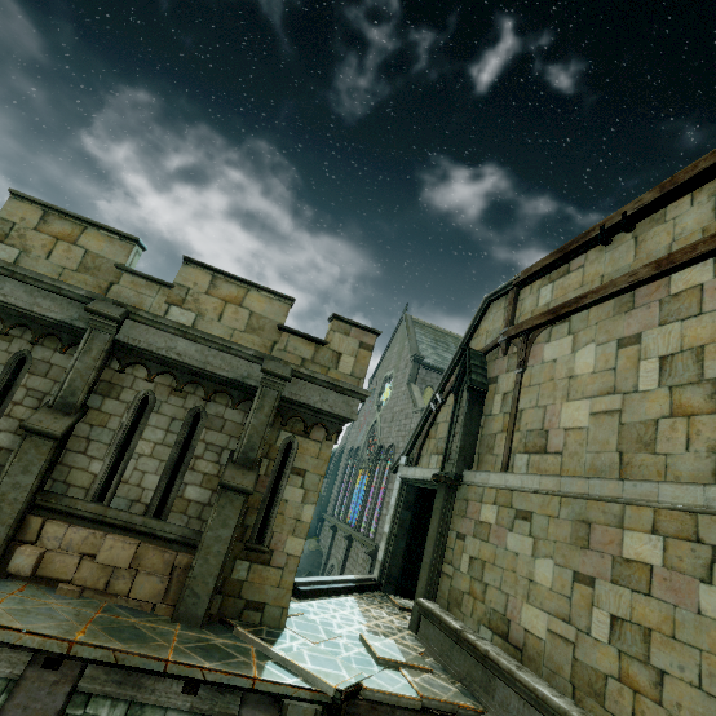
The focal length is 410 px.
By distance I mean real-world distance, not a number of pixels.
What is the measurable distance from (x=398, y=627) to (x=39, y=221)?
1249 cm

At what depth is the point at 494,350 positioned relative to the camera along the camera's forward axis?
12703 millimetres

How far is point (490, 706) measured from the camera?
7.42 m

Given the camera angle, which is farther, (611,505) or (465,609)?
(465,609)

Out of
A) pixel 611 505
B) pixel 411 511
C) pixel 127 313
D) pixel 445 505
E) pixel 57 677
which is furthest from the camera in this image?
pixel 411 511

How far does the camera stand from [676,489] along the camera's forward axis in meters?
6.06

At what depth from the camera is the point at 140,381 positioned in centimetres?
838

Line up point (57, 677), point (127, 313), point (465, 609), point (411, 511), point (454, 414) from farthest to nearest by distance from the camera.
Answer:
point (411, 511) > point (454, 414) > point (465, 609) > point (127, 313) > point (57, 677)

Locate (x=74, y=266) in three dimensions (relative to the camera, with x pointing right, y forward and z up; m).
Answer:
(-5.80, 8.33, 1.86)

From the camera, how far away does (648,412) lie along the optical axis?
7171 mm

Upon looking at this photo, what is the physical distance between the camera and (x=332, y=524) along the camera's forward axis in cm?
3674

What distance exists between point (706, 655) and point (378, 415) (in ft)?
106

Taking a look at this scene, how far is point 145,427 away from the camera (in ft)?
27.0

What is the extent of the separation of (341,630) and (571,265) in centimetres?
1020

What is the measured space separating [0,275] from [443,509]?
1141 cm

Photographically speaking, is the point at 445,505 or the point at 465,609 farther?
the point at 445,505

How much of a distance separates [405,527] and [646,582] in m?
9.75

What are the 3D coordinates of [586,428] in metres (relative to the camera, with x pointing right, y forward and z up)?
(4.53, 8.33, -1.40)

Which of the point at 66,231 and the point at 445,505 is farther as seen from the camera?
the point at 445,505

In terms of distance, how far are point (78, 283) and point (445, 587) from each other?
10856 mm

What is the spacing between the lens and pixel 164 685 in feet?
19.8

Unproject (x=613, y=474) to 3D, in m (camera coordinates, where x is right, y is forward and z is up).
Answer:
(4.50, 7.40, -2.06)

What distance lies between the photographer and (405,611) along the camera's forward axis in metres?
12.5
